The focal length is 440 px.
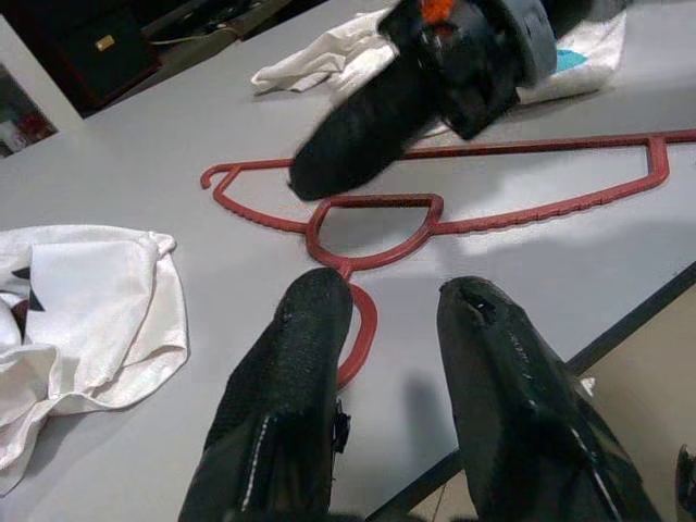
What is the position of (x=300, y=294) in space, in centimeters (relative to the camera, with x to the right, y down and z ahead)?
(-1.0, 0.6, 8.5)

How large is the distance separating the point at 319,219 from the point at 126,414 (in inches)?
5.87

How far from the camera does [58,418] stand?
0.224 meters

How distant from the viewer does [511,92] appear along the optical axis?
0.544ft

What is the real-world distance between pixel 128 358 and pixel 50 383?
38 mm

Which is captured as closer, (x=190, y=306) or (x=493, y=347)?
(x=493, y=347)

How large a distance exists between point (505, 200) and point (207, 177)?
250mm

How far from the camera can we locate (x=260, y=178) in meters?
0.346

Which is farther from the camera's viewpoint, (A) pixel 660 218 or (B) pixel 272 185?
(B) pixel 272 185

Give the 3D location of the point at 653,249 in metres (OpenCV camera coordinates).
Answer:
(0.129, -0.005, 0.187)

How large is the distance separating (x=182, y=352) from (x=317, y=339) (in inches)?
7.09

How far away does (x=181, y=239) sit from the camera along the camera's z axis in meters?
0.318

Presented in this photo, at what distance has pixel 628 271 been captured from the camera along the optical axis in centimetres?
18.4

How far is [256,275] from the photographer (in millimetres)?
258

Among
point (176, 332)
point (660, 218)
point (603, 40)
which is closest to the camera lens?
point (660, 218)

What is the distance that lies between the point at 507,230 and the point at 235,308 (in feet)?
0.491

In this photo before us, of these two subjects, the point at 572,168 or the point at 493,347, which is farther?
the point at 572,168

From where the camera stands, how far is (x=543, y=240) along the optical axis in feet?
0.684

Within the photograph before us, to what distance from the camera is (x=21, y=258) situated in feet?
0.962

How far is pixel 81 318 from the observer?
0.864 ft

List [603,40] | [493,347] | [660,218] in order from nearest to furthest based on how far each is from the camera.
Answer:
[493,347] < [660,218] < [603,40]

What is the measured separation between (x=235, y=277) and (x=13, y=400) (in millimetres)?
124

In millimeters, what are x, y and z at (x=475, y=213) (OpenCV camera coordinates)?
(67, -26, 237)
